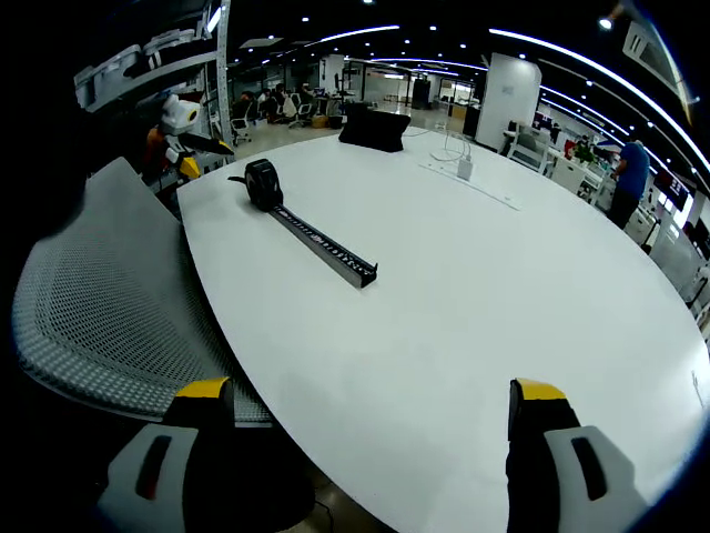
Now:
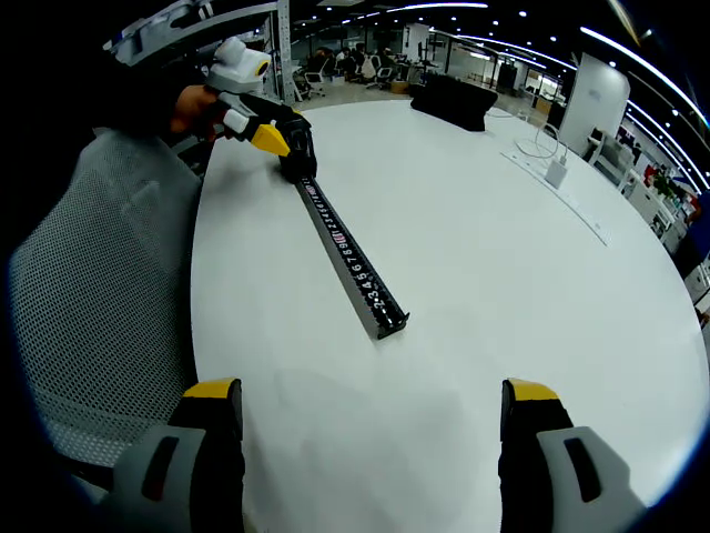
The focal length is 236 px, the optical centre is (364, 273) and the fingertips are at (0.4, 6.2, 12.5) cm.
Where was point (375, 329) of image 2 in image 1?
[358, 281]
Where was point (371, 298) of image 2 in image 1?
[350, 265]
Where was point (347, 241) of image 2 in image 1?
[322, 239]
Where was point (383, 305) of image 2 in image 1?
[358, 267]
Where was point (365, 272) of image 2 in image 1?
[341, 252]
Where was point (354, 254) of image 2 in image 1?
[330, 245]
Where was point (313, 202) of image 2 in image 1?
[289, 221]
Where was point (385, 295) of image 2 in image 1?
[358, 261]
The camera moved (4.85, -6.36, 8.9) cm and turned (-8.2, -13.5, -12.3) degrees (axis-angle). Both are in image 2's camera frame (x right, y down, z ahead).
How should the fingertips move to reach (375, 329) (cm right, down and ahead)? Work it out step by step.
Same point in image 1: (358, 281)
Lens distortion: small
Corrected for the turn = (358, 281) rotated by (8.2, 13.5, 12.3) degrees = (416, 252)
Disparity in y = 252 − 329 = -77 px
Pixels from centre = 252 − 273 = -21 px
Depth = (focal length × move down − pixels from centre × move ahead) / disparity = (236 × (-6.36) − (-21) × 8.9) / (-77) = (-1500.96 − (-186.9)) / (-77) = -1314.06 / (-77) = 17.1 cm
Right of the camera = (x − centre x) × depth / focal length = (375 − 364) × 17.1 / 236 = 0.8 cm
Down from the camera = (y − centre y) × depth / focal length = (329 − 273) × 17.1 / 236 = 4.1 cm
From the fingertips = (right, down, depth) − fingertips = (0.8, 4.1, 17.1) − (0.4, 6.2, 12.5) = (0.4, -2.1, 4.6) cm
Between the fingers? no
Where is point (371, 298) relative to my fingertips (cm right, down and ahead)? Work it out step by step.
Same point in image 1: (350, 265)
Lens distortion: small
Corrected for the turn = (350, 265) rotated by (8.2, 13.5, 12.3) degrees = (412, 234)
Disparity in y = 234 − 298 = -64 px
Pixels from centre = 234 − 273 = -39 px
Depth = (focal length × move down − pixels from centre × move ahead) / disparity = (236 × (-6.36) − (-39) × 8.9) / (-64) = (-1500.96 − (-347.1)) / (-64) = -1153.86 / (-64) = 18.0 cm
Right of the camera = (x − centre x) × depth / focal length = (371 − 364) × 18.0 / 236 = 0.5 cm
Down from the camera = (y − centre y) × depth / focal length = (298 − 273) × 18.0 / 236 = 1.9 cm
From the fingertips = (right, down, depth) − fingertips = (0.5, 1.9, 18.0) − (0.4, 6.2, 12.5) = (0.1, -4.3, 5.5) cm
Between the fingers? no
